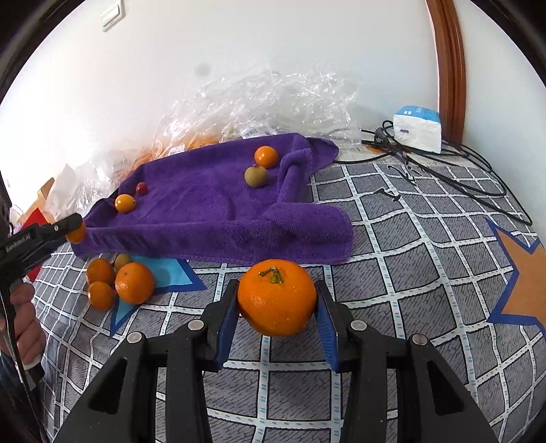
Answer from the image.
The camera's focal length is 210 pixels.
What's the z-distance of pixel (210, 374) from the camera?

4.2 inches

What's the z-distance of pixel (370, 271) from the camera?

5.6 inches

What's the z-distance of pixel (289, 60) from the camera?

13.2 inches

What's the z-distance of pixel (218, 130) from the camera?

15.3 inches

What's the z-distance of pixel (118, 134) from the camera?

17.6 inches

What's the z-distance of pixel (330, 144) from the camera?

11.1 inches

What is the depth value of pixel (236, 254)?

6.6 inches

